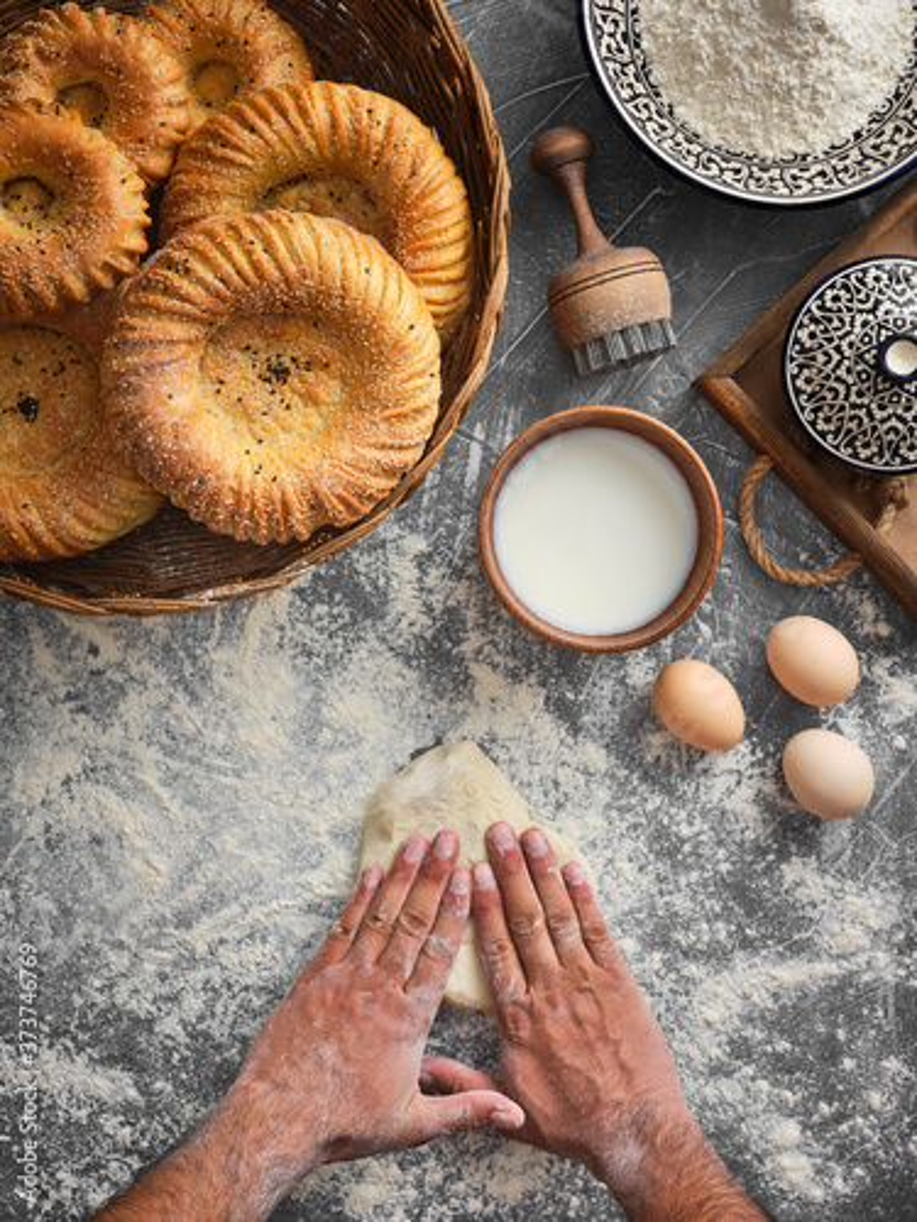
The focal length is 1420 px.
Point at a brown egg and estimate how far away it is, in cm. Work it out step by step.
Pixel: (827, 773)
Opposite edges: (791, 739), (864, 805)
Size in the image = sqrt((864 - 791)**2 + (805 - 739)**2) = 98 px
True size ~ 5.8 cm
Distance from the camera = focal length * true size / size in the image = 1420 * 5.8 / 98 = 84.0 cm
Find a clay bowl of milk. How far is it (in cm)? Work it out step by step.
Pixel: (600, 529)
Opposite edges: (548, 416), (649, 643)
Size in the image = sqrt((649 - 548)**2 + (643 - 416)**2) = 248 px
True size ~ 14.2 cm
Distance from the camera = focal length * true size / size in the image = 1420 * 14.2 / 248 = 81.3 cm
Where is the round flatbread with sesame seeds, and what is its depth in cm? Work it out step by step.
Pixel: (272, 375)
Opposite edges: (106, 343), (436, 404)
Size in the image = sqrt((436 - 106)**2 + (404 - 343)**2) = 336 px
True size ~ 16.5 cm
Distance from the camera = focal length * true size / size in the image = 1420 * 16.5 / 336 = 69.7 cm
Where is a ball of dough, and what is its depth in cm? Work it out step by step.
Pixel: (460, 812)
Opposite edges: (436, 749), (487, 1008)
Size in the image = sqrt((487 - 436)**2 + (1008 - 749)**2) = 264 px
True size ~ 15.6 cm
Distance from the camera = focal length * true size / size in the image = 1420 * 15.6 / 264 = 83.9 cm
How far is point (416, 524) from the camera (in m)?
0.845
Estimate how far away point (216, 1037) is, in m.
0.852
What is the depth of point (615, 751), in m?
0.857
